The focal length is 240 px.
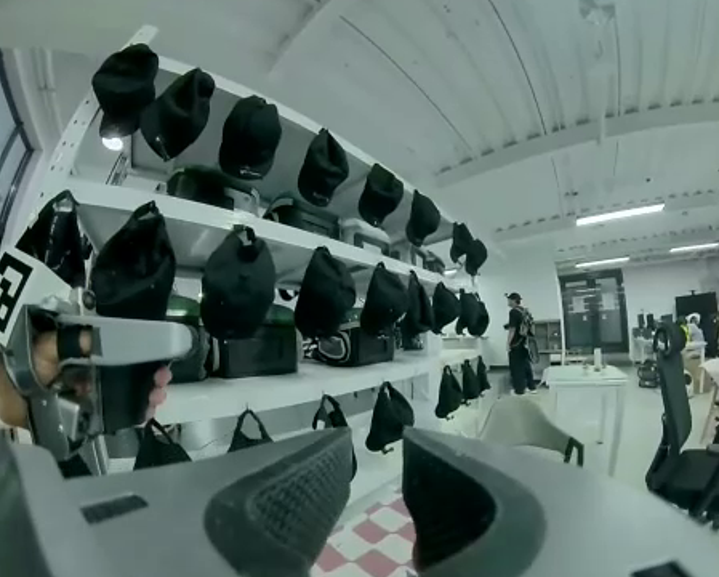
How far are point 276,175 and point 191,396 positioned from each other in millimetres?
860

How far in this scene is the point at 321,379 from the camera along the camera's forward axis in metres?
0.667

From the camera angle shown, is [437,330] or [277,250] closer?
[277,250]

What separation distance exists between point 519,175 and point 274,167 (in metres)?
2.617

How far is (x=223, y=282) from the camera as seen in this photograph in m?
0.436

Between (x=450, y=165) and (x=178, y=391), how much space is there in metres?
2.788

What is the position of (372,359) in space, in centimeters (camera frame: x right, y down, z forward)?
(5.1, 29.1, 95.8)

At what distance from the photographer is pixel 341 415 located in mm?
616

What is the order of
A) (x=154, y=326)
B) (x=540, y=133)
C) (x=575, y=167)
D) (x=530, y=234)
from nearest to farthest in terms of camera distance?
1. (x=154, y=326)
2. (x=540, y=133)
3. (x=575, y=167)
4. (x=530, y=234)

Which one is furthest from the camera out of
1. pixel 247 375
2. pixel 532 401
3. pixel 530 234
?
pixel 530 234

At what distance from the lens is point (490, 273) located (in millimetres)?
4331

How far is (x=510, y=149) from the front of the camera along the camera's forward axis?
1901 mm

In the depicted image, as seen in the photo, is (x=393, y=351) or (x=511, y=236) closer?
(x=393, y=351)

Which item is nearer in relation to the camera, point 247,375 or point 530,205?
point 247,375

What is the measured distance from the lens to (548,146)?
1648 mm

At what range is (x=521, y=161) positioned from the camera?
73.68 inches

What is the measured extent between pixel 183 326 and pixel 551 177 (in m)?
3.300

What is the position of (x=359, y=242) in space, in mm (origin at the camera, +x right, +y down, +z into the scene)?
(-1, -200, 1055)

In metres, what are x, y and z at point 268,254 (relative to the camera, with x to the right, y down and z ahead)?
(-0.195, -0.075, 0.504)

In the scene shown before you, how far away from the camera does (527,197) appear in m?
2.641

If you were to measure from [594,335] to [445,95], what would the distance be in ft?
14.659

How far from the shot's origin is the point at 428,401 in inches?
67.36

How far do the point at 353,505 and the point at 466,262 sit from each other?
1442 mm
